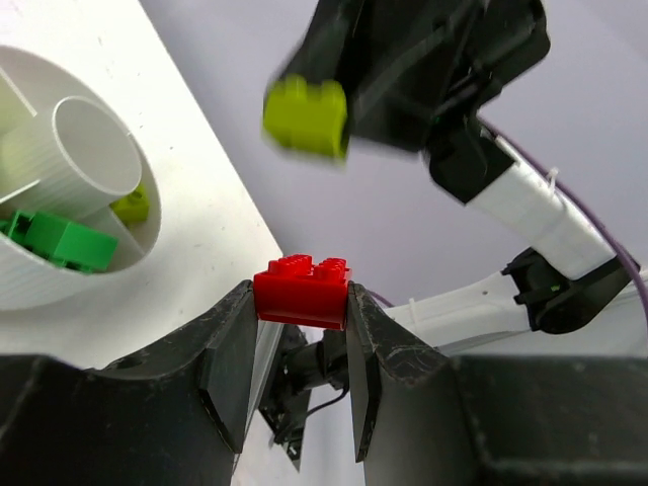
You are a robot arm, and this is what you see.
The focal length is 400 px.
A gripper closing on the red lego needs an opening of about 31 mm.
